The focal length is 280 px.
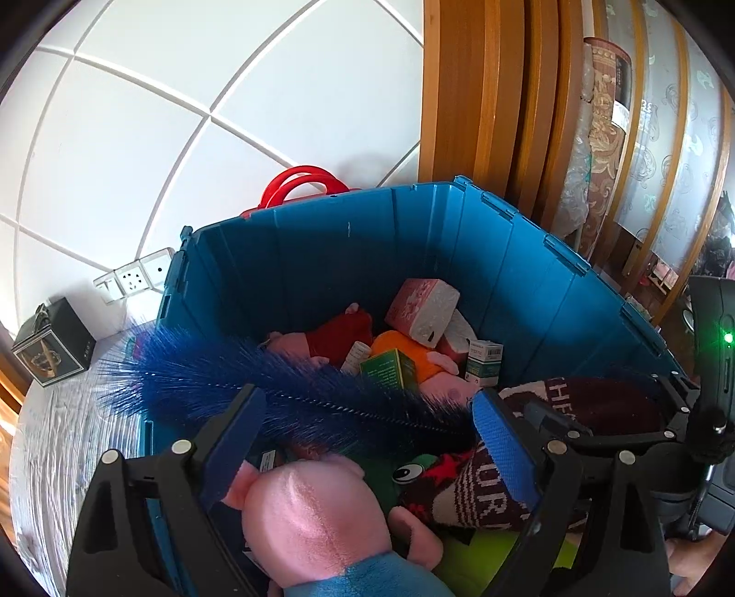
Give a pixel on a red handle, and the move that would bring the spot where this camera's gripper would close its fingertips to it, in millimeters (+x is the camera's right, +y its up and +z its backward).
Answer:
[302,177], offset (-109, 264, -308)

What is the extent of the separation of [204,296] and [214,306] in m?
0.026

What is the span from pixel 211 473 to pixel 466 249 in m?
0.401

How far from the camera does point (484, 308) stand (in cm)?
38.1

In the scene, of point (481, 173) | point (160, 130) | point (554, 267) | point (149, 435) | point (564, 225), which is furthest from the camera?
point (564, 225)

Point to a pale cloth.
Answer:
(69, 436)

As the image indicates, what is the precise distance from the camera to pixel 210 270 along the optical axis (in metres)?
0.306

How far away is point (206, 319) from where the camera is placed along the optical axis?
0.265 meters

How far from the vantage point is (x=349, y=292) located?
1.416 feet

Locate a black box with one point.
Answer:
[53, 342]

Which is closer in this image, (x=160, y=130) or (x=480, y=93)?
(x=160, y=130)

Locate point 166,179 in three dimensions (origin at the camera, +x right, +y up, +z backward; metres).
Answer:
(-0.402, 0.264, -0.414)

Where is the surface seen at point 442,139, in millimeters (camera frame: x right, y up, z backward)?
(154, 347, -482)

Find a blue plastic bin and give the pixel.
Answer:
(528, 285)

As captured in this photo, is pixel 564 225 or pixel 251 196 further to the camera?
pixel 564 225

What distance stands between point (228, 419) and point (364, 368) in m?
0.254

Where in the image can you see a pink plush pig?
(317, 515)

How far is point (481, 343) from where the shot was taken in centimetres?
36.8

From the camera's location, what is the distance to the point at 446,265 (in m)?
0.440

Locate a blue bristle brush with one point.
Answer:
(260, 381)

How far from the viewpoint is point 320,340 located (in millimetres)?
408

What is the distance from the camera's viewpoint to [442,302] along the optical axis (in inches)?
14.49

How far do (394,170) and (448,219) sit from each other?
0.945 feet
